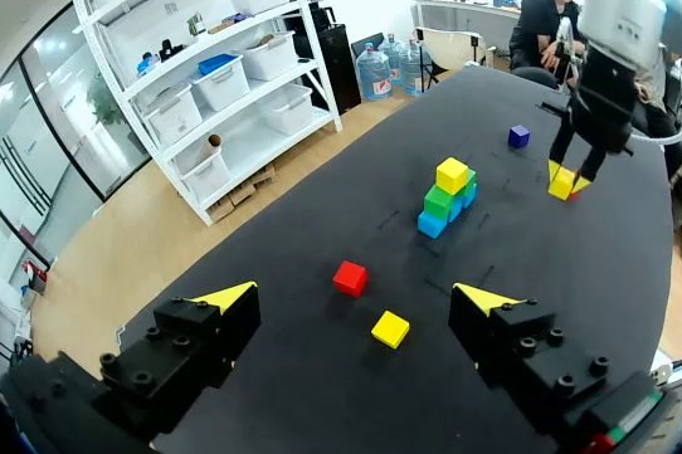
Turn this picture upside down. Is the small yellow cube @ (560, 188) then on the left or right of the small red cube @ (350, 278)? left
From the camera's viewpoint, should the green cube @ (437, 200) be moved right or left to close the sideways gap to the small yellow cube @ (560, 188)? right
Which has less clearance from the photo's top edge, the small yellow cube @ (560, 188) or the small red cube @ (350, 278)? the small yellow cube
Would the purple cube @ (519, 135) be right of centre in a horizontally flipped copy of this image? no
